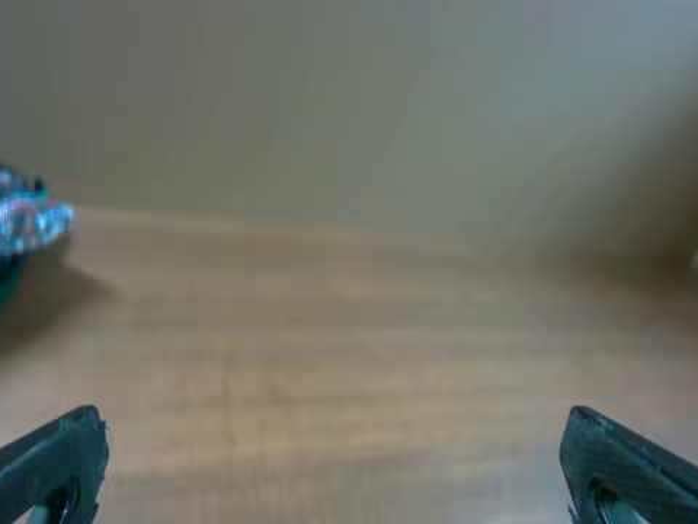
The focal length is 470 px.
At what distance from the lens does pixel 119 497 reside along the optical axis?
0.260m

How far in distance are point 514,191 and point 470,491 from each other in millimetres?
530

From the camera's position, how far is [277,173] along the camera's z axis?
615mm

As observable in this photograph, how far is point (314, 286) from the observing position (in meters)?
0.519

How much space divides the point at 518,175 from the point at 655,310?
27.6 cm

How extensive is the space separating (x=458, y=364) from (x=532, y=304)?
207 millimetres

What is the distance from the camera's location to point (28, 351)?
338 mm

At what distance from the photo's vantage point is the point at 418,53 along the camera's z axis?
58.8 centimetres

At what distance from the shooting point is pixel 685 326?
660 mm

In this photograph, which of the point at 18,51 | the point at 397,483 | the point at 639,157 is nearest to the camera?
the point at 397,483

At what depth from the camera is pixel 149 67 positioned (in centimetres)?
51.0

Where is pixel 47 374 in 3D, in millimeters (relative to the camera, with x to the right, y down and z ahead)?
(-211, 79, 323)

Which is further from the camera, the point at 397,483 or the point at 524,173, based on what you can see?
the point at 524,173

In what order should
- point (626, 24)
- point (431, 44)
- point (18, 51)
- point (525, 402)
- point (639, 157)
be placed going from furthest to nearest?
point (639, 157) > point (626, 24) > point (431, 44) > point (18, 51) > point (525, 402)

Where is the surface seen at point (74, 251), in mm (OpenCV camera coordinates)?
(-278, -11, 470)

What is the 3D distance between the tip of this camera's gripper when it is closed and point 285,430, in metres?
0.255

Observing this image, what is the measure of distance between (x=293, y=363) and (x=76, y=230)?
0.298 m

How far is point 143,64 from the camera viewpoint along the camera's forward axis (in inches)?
19.95

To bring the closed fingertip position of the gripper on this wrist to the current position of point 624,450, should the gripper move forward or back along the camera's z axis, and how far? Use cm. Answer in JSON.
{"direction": "back", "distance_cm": 1.9}

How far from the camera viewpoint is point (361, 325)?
1.551 ft

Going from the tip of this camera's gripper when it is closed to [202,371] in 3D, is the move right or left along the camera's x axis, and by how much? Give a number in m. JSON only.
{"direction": "left", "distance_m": 0.110}

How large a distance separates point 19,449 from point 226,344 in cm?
33.4

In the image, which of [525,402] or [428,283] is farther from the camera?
[428,283]

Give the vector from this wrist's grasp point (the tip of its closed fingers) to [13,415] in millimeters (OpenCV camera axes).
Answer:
(-207, 62, 193)

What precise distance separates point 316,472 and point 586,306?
48.4cm

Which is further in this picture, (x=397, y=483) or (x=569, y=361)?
(x=569, y=361)

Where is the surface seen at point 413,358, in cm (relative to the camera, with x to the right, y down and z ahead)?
(6.0, 9.0, 44.3)
